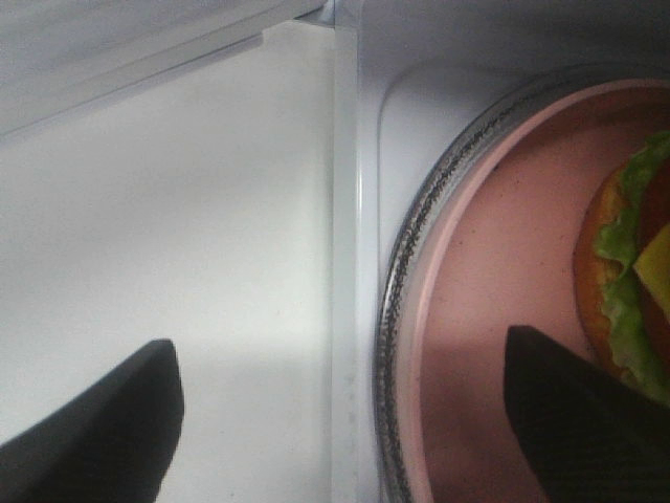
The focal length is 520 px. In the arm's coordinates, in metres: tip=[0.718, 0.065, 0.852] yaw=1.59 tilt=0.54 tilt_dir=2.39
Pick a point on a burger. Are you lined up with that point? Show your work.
Burger: pixel (622, 250)
Spot straight below the gripper: (233, 313)
Error right in the picture: about 0.098 m
Error up in the picture: about 0.027 m
Picture right, in the arm's axes = (cos(yaw), sin(yaw)) = (cos(1.59), sin(1.59)) = (-0.019, 1.000)
Picture up, in the arm's axes = (-sin(yaw), cos(yaw)) = (-1.000, -0.019)
Move = error right * picture right + error up * picture up = 0.098 * (-0.019, 1.000) + 0.027 * (-1.000, -0.019) = (-0.029, 0.097) m
Goal = tip + move = (0.718, 0.065) + (-0.029, 0.097) = (0.689, 0.162) m
Length of the move = sqrt((-0.029)^2 + 0.097^2) = 0.101 m
Lined up (within 0.02 m)? 0.101 >= 0.02, so no
